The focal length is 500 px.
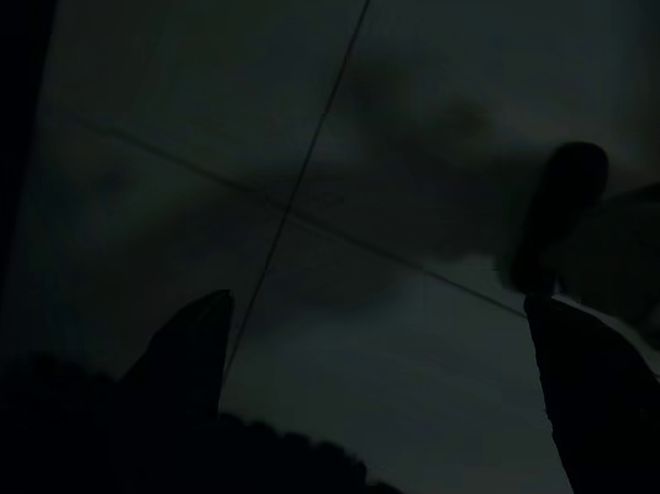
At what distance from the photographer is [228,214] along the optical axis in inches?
24.98

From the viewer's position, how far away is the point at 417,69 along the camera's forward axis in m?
0.549

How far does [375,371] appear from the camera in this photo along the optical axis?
2.121 ft

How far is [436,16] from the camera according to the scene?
53.3 cm

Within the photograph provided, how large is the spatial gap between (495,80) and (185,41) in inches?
14.01

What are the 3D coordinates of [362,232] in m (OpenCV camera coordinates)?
(0.039, -0.018, 0.605)

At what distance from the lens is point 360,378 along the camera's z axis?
653mm

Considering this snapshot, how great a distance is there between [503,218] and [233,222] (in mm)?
325

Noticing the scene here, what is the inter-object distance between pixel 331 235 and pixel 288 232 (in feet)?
0.178

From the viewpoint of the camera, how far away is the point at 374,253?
0.609 meters

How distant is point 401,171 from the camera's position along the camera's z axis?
57.9 cm

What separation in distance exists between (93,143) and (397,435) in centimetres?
54.5

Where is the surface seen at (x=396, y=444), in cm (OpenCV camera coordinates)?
(8.9, 26.4, 66.7)

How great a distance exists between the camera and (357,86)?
568mm

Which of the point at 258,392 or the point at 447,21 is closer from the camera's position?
the point at 447,21

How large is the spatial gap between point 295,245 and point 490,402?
316mm

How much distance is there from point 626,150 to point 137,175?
57.4 cm

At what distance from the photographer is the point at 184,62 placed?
59.7 centimetres

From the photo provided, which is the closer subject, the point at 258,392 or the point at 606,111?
the point at 606,111

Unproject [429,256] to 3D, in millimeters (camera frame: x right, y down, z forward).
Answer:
(118, 12, 591)
